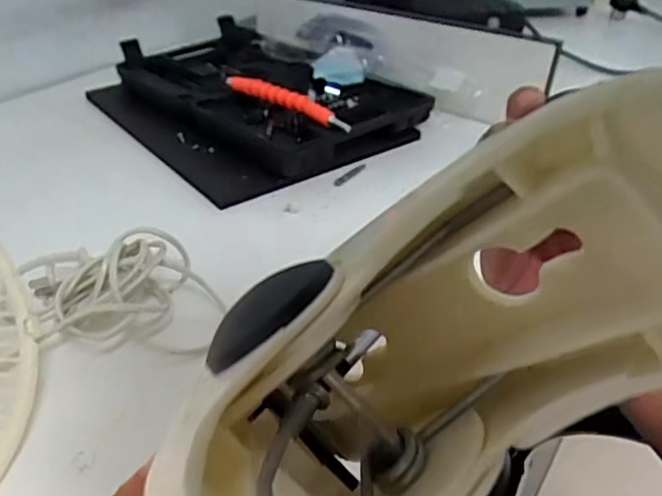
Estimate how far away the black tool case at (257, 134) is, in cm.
72.0
